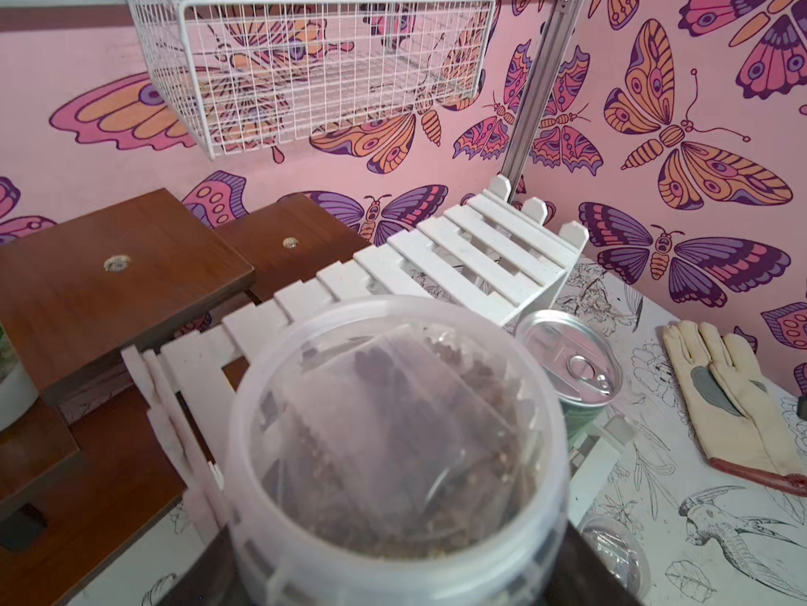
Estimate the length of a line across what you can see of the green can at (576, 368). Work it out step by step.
Physical span ≈ 7.5 cm
Endpoints: (546, 310), (599, 412)
Span in pixels = √((599 - 546)² + (412 - 310)²) = 115 px
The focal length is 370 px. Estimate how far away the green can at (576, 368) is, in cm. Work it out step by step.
Depth = focal length × physical span / span in pixels = 370 × 7.5 / 115 = 24.1 cm
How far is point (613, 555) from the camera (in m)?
0.346
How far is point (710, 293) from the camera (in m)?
0.661
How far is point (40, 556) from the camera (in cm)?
33.1
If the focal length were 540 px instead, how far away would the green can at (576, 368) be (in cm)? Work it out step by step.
Depth = focal length × physical span / span in pixels = 540 × 7.5 / 115 = 35.2 cm
